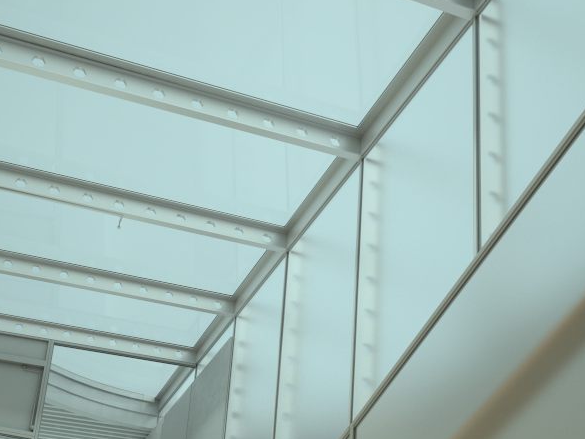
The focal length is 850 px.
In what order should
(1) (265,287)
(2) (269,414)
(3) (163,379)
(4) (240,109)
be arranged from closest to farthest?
(4) (240,109)
(2) (269,414)
(1) (265,287)
(3) (163,379)

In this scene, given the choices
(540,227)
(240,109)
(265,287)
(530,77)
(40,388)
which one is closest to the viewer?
(540,227)

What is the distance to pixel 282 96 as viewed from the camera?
7.31m

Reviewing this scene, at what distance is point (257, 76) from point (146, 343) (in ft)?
17.9

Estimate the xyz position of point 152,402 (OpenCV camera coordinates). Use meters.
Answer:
(-1.87, 2.38, 11.14)

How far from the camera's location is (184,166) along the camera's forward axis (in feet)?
26.7

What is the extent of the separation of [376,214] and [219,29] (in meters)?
1.75

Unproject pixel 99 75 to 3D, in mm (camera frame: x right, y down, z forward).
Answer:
(-1454, -1031, 6963)

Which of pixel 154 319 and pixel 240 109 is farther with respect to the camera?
pixel 154 319

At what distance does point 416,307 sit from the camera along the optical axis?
578 centimetres

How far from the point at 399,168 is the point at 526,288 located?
5.06 metres

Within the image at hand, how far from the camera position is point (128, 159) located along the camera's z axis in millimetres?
8055

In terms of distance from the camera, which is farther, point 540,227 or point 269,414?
point 269,414

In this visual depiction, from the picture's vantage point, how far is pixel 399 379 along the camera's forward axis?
2137 mm

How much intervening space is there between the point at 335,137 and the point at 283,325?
192 centimetres

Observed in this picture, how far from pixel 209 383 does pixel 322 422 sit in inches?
159

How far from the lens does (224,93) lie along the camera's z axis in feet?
23.8

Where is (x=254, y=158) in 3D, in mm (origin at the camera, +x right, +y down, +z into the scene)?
(-338, -508, 8016)

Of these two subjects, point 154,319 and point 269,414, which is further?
point 154,319

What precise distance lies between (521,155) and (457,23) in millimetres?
1663

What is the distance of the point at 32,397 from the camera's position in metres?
10.6

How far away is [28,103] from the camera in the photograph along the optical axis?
24.4 feet

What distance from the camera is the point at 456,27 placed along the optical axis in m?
6.45
